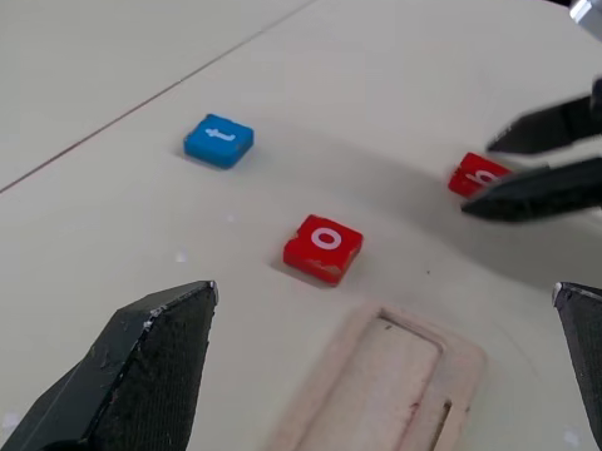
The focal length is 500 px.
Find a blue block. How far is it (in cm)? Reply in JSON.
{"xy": [220, 142], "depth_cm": 28.1}
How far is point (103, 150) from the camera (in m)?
0.27
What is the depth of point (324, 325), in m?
0.22
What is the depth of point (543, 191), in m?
0.24
